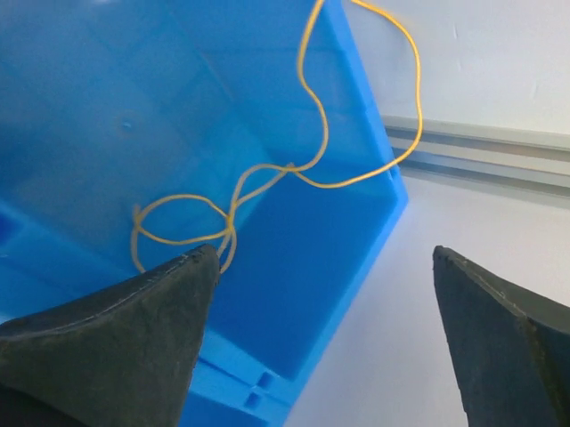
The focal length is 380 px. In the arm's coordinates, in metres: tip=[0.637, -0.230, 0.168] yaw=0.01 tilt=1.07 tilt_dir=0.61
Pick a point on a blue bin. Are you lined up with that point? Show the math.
Blue bin: at (134, 95)
Where the gripper would land if lowered straight down: (136, 197)
Error right in the picture ≈ 0.010 m
Error up in the picture ≈ 0.058 m
Picture right, in the arm's axes = (cos(yaw), sin(yaw)) = (cos(0.01), sin(0.01)) = (1.000, 0.010)
Picture up, in the arm's axes = (-sin(yaw), cos(yaw)) = (-0.010, 1.000)
Move = error right * picture right + error up * picture up = 0.010 * (1.000, 0.010) + 0.058 * (-0.010, 1.000) = (0.009, 0.058) m
Goal = tip + move = (0.637, -0.230) + (0.009, 0.058) = (0.646, -0.172) m
Distance to move = sqrt(0.009^2 + 0.058^2) = 0.059 m
Lined up (within 0.02 m)? 0.059 >= 0.02, so no
